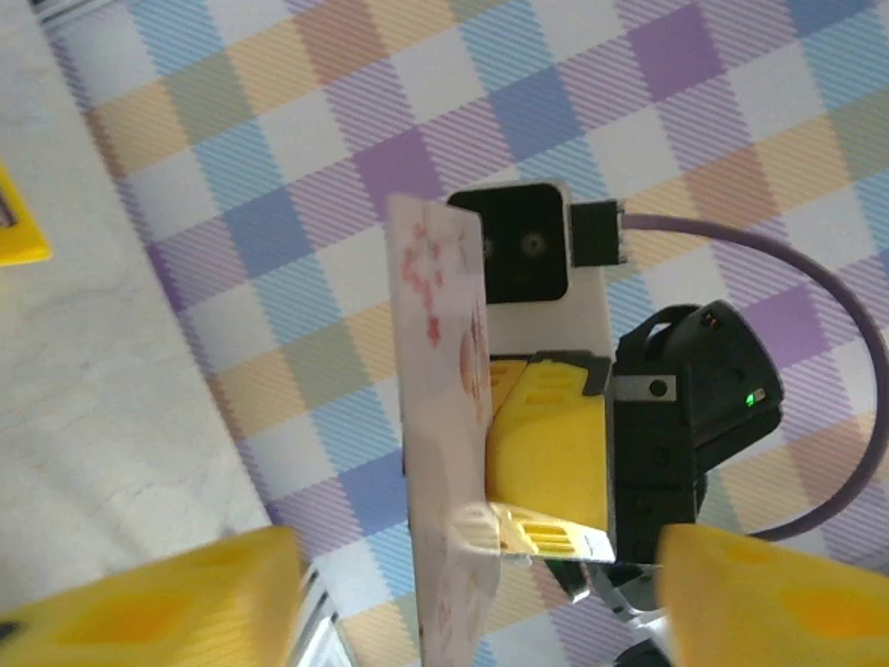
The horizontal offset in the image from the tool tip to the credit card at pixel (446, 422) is 6 mm left.
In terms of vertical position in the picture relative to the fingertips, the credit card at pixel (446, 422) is further up.
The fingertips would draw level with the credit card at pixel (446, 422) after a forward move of 17 mm.
